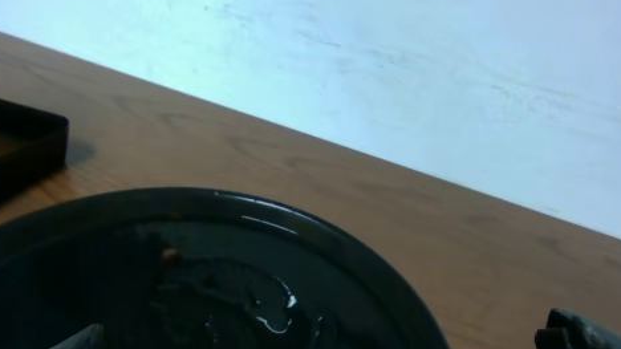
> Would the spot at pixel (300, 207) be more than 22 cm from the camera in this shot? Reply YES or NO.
YES.
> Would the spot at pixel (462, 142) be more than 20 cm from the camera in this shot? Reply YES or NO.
YES.
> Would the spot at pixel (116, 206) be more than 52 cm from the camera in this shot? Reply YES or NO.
NO.
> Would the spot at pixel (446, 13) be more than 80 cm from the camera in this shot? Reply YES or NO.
NO.
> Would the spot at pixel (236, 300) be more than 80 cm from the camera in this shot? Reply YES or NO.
NO.
